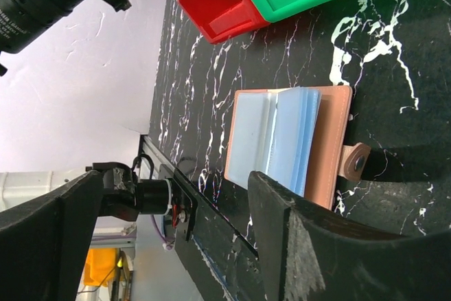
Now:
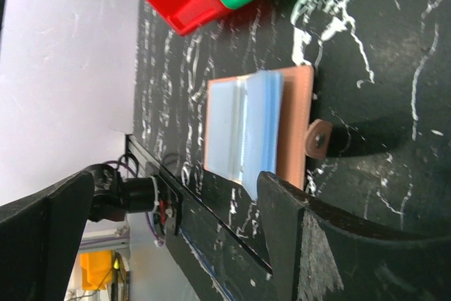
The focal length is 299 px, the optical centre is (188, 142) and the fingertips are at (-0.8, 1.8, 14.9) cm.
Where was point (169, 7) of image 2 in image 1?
[203, 15]
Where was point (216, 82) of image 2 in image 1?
[244, 93]
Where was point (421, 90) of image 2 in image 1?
out of view
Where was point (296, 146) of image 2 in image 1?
[327, 165]
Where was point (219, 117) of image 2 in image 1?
[245, 128]
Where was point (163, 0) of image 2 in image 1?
[197, 8]
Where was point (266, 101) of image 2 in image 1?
[301, 117]
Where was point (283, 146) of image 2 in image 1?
[314, 164]
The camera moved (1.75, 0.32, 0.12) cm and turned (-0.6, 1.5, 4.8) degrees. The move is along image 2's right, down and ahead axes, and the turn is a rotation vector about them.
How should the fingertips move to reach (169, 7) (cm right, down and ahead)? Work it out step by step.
Same point in image 1: (203, 15)
Lens distortion: small
With the camera's turn undone = (203, 15) rotated by (0.6, -1.5, -4.8) degrees = (184, 11)
Disparity in x = 184 − 169 = 15 px
Pixels from centre = 184 − 188 = -4 px
Depth = (focal length × move right − pixels from centre × move ahead) / disparity = (299 × 1.75 − (-4) × 0.12) / 15 = (523.25 − (-0.48)) / 15 = 523.73 / 15 = 34.9 cm
Right of the camera ≈ -2.3 cm
Down from the camera ≈ -15.9 cm
From the fingertips = (right, down, depth) − fingertips = (-2.3, -15.9, 34.9) − (-0.8, 1.8, 14.9) = (-1.5, -17.7, 20.0) cm
Between the fingers? no
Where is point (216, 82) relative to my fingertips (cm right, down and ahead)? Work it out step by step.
Same point in image 1: (244, 93)
Lens distortion: small
With the camera's turn undone = (244, 93) rotated by (0.6, -1.5, -4.8) degrees = (232, 86)
Disparity in x = 232 − 216 = 16 px
Pixels from centre = 232 − 188 = 44 px
Depth = (focal length × move right − pixels from centre × move ahead) / disparity = (299 × 1.75 − 44 × 0.12) / 16 = (523.25 − 5.28) / 16 = 517.97 / 16 = 32.4 cm
Right of the camera = (x − centre x) × depth / focal length = (216 − 188) × 32.4 / 299 = 3.0 cm
Down from the camera = (y − centre y) × depth / focal length = (82 − 142) × 32.4 / 299 = -6.5 cm
From the fingertips = (right, down, depth) − fingertips = (3.0, -6.5, 32.4) − (-0.8, 1.8, 14.9) = (3.8, -8.3, 17.5) cm
Between the fingers? no
